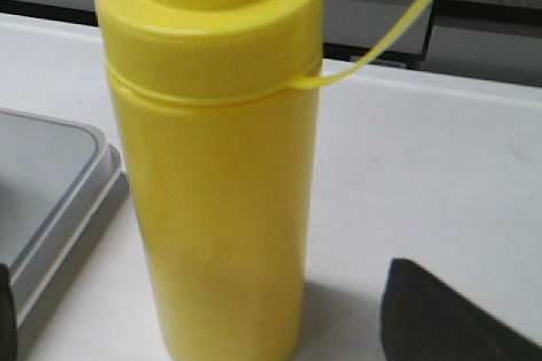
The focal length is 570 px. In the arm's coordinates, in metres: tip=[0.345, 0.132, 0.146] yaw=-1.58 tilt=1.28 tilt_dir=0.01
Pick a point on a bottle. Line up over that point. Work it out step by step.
Bottle: at (210, 8)
Going straight down, the gripper lands: below the image
Offset right in the image ≈ 0.003 m
Offset up in the image ≈ 0.055 m
Image right, in the arm's axes = (cos(yaw), sin(yaw)) = (cos(-1.58), sin(-1.58)) = (-0.009, -1.000)
Image up, in the arm's axes = (-sin(yaw), cos(yaw)) = (1.000, -0.009)
Move = offset right * image right + offset up * image up = 0.003 * (-0.009, -1.000) + 0.055 * (1.000, -0.009) = (0.055, -0.003) m
Target = tip + move = (0.345, 0.132) + (0.055, -0.003) = (0.400, 0.129) m
Distance to move = sqrt(0.055^2 + (-0.003)^2) = 0.055 m
Lined up already (within 0.02 m)? 0.055 >= 0.02, so no
